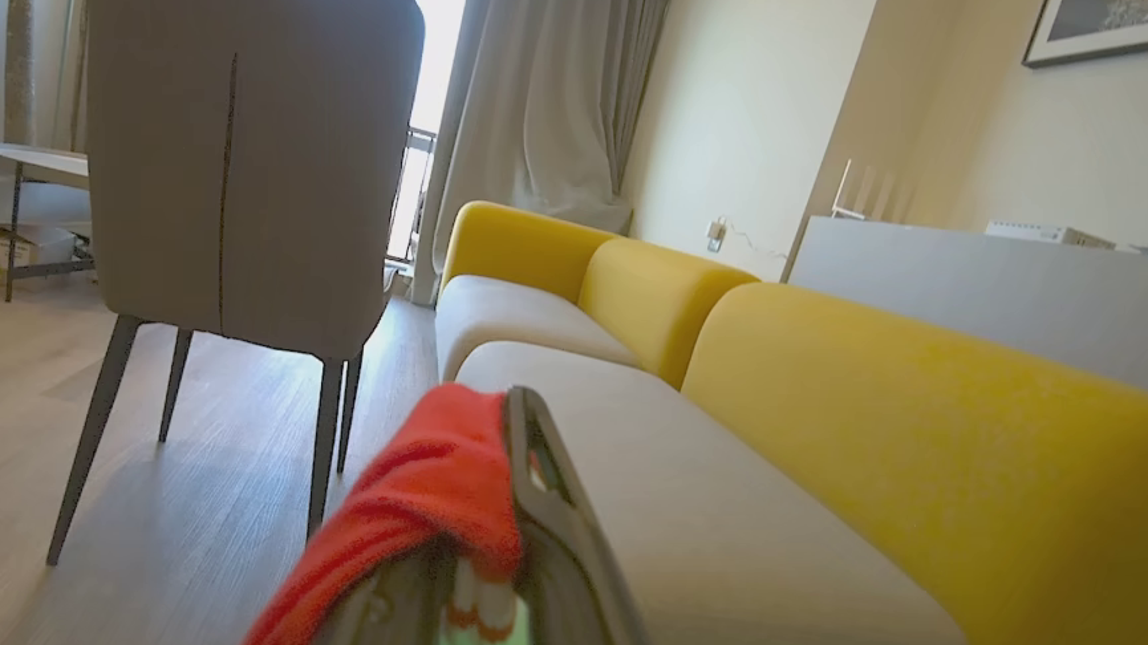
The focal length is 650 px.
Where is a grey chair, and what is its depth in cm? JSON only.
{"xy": [242, 118], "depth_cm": 79.6}
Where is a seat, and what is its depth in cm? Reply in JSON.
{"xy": [719, 544], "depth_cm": 78.1}
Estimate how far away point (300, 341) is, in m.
0.950
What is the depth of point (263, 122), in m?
0.800
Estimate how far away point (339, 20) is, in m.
0.769
